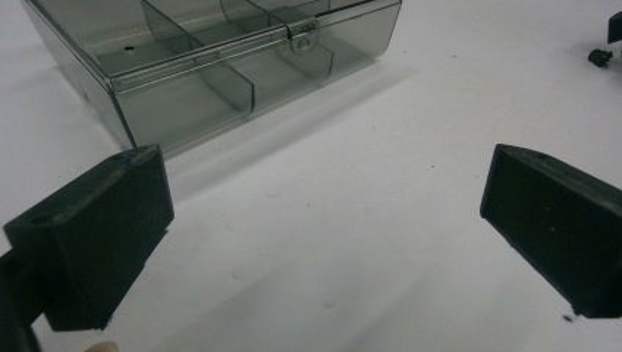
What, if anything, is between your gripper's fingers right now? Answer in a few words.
Nothing, the gripper is empty
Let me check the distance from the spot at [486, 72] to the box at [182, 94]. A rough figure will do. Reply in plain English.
~23 cm
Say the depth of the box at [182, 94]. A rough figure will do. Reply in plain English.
It's 14 cm away.
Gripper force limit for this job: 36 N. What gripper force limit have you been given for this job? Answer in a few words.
36 N
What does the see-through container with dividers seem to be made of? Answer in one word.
Plastic
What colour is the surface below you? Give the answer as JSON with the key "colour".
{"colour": "white"}
